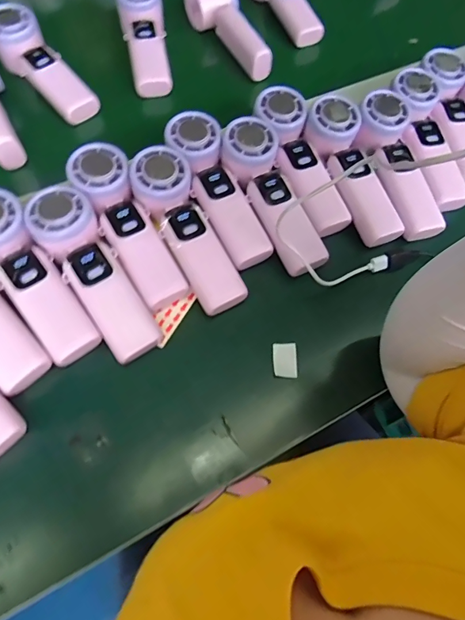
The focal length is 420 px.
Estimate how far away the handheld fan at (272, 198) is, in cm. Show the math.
Edge pixels: (236, 118), (303, 273)
Actual size ≈ 16.9 cm
Size in pixels = √((303 - 236)² + (273 - 118)²) = 169 px
Depth = focal length × actual size / size in pixels = 420 × 16.9 / 169 = 42.0 cm
